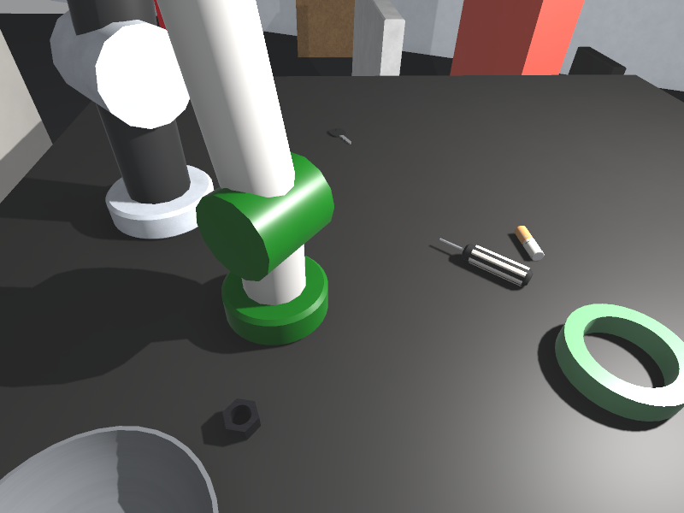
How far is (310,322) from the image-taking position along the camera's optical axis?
39.7 centimetres

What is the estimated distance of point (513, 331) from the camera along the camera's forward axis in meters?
0.419

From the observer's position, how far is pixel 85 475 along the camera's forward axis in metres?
0.294

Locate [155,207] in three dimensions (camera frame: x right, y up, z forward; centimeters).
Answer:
(-21.8, 5.7, 50.0)

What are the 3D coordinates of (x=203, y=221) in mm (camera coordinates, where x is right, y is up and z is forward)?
(-111, 28, 342)

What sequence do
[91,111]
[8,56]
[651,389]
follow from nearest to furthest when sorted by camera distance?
[651,389] < [91,111] < [8,56]

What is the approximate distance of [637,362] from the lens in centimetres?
39.5

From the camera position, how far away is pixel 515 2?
1244 millimetres

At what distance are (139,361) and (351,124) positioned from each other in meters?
0.540

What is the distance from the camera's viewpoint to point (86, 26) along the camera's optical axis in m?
0.384

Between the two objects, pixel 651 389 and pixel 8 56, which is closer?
pixel 651 389

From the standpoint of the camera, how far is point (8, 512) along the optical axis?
0.269 m

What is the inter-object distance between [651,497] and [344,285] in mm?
302

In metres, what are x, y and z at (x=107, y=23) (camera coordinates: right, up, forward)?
(-0.209, 0.208, 0.382)

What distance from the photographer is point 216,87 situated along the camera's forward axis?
10.77 inches

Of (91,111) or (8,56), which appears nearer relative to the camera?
(91,111)

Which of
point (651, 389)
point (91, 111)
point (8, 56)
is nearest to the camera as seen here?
point (651, 389)

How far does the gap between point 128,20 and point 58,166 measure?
340 millimetres

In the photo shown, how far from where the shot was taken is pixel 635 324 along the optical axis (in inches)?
15.81

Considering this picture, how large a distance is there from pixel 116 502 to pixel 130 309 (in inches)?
7.36

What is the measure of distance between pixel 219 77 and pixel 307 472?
0.919 ft

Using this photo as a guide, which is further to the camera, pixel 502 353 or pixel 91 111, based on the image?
pixel 91 111

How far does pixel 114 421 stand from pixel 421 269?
0.327 meters
